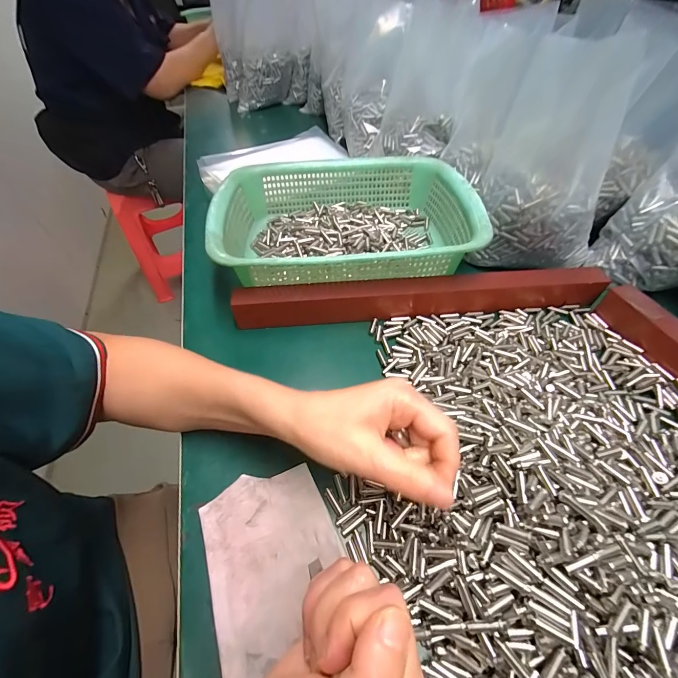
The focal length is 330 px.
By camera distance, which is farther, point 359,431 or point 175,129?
point 175,129

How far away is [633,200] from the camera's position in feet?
1.23

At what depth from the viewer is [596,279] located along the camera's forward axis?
13.91 inches

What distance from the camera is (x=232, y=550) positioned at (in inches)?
8.87

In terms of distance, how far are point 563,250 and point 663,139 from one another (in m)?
0.17

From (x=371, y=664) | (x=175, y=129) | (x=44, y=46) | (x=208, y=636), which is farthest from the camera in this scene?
(x=175, y=129)

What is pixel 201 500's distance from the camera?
24.7cm

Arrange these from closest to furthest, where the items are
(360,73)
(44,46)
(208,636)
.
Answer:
(208,636) < (360,73) < (44,46)

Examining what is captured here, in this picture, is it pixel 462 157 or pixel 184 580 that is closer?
pixel 184 580

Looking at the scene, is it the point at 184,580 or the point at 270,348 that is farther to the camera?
the point at 270,348

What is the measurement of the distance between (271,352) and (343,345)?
7.9 centimetres

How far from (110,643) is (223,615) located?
0.17 m

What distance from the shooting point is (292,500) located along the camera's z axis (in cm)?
24.6

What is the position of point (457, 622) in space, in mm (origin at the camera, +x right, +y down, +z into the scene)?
(68, 162, 189)

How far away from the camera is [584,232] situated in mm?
370

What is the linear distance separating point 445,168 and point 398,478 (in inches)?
15.71

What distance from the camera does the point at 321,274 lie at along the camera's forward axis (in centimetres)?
34.1

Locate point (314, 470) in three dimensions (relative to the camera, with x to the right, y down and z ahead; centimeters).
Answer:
(-1.9, 10.3, 25.9)

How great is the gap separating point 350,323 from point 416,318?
73 mm

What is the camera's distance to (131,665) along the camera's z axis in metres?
0.29

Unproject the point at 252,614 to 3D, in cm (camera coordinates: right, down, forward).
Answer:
(-5.3, 16.9, 20.3)

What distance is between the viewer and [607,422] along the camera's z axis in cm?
26.5

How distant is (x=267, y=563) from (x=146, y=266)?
4.806 ft
